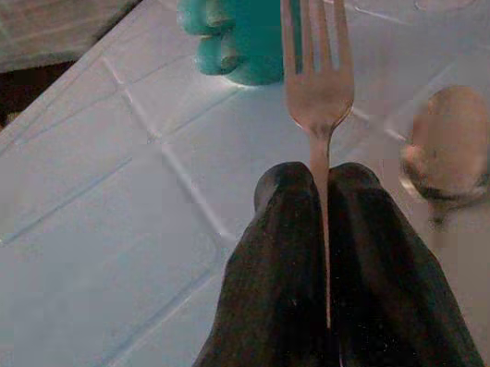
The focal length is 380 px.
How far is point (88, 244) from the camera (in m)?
0.181
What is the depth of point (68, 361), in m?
0.140
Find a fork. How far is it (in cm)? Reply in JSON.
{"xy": [315, 77], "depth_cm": 12.4}
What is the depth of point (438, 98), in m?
0.175
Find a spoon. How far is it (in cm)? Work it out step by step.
Location: (446, 146)
Edges: (411, 132), (484, 192)
Apparent size = sqrt((484 - 411)^2 + (192 - 132)^2) = 94 px
Real size ≈ 3.9 cm
Distance from the camera = focal length * real size / apparent size = 380 * 3.9 / 94 = 15.8 cm
